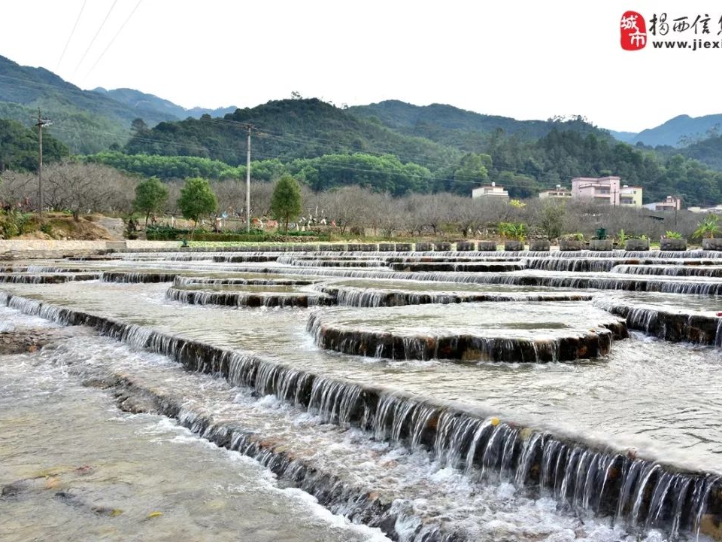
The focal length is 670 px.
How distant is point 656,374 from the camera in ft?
24.2

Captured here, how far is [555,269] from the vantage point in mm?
23228

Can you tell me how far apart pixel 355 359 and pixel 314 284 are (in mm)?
9313

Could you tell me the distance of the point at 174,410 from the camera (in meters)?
7.37

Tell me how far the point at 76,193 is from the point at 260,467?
64581mm

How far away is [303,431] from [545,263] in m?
18.7

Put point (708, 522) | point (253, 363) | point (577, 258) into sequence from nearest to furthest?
point (708, 522) → point (253, 363) → point (577, 258)

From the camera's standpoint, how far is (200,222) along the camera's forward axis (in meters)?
75.4

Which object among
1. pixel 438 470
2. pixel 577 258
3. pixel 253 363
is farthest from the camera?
pixel 577 258

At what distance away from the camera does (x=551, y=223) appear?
69158 mm

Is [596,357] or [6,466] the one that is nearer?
[6,466]

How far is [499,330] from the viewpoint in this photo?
8673 mm

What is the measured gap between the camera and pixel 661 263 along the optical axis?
861 inches

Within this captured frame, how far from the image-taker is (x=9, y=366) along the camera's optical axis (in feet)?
32.6

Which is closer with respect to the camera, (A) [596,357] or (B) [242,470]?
(B) [242,470]

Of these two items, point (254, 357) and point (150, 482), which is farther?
point (254, 357)

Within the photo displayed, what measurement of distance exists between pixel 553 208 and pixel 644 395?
67.3 meters

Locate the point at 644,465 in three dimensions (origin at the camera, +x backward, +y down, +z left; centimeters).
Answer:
(-420, 123, -178)

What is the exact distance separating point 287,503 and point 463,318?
5.58 m

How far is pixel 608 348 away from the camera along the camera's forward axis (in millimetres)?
8561

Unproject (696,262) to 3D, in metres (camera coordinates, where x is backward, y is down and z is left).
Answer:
(-21.32, -0.28, -10.72)

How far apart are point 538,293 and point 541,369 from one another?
655 cm

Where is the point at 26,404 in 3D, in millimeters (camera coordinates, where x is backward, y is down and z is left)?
(-7781, 1546, 3870)
